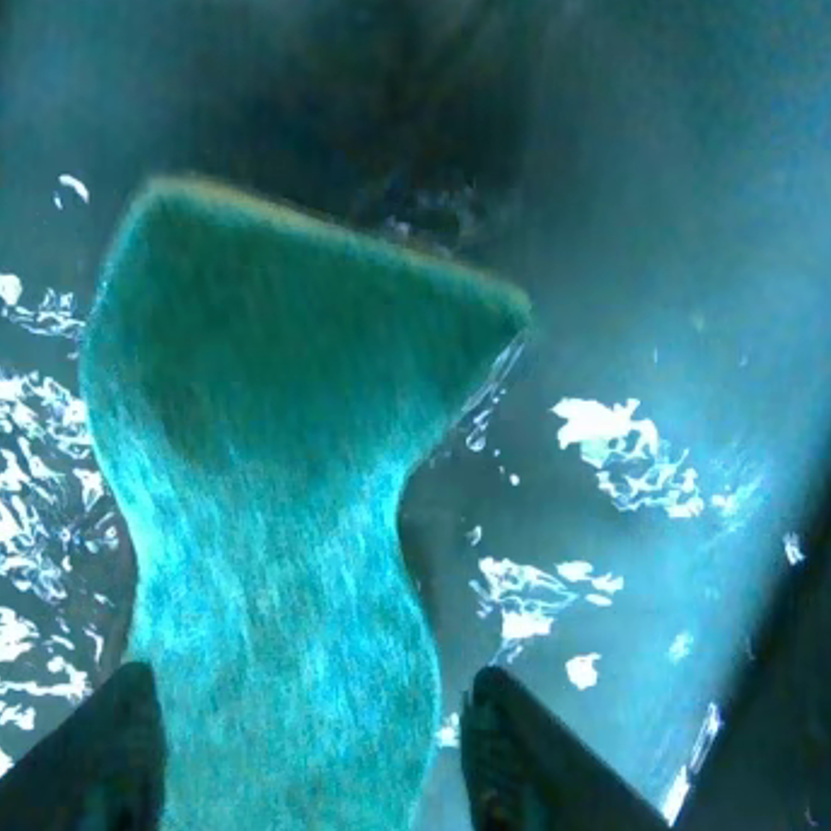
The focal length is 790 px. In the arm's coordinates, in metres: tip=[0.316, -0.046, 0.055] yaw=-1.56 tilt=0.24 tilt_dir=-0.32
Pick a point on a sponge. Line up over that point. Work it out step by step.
Sponge: pixel (283, 525)
Going straight down, the gripper lands at: (292, 604)
Gap right in the image ≈ -0.002 m
Gap up in the image ≈ 0.012 m
Image right, in the arm's axes = (cos(yaw), sin(yaw)) = (cos(-1.56), sin(-1.56)) = (0.011, -1.000)
Image up, in the arm's axes = (-sin(yaw), cos(yaw)) = (1.000, 0.011)
Move = gap right × image right + gap up × image up = -0.002 × (0.011, -1.000) + 0.012 × (1.000, 0.011) = (0.012, 0.002) m
Goal = tip + move = (0.316, -0.046) + (0.012, 0.002) = (0.328, -0.044) m
Distance to move = √(0.012² + 0.002²) = 0.012 m
Already lined up (within 0.02 m)? 0.012 < 0.02, so yes
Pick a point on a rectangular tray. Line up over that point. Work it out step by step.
Rectangular tray: pixel (742, 286)
Going straight down, the gripper lands at: (292, 604)
Gap right in the image ≈ 0.086 m
Gap up in the image ≈ 0.048 m
Image right, in the arm's axes = (cos(yaw), sin(yaw)) = (cos(-1.56), sin(-1.56)) = (0.011, -1.000)
Image up, in the arm's axes = (-sin(yaw), cos(yaw)) = (1.000, 0.011)
Move = gap right × image right + gap up × image up = 0.086 × (0.011, -1.000) + 0.048 × (1.000, 0.011) = (0.049, -0.085) m
Goal = tip + move = (0.316, -0.046) + (0.049, -0.085) = (0.365, -0.131) m
Distance to move = √(0.049² + (-0.085)²) = 0.098 m
Already lined up (within 0.02 m)? 0.098 ≥ 0.02, so no
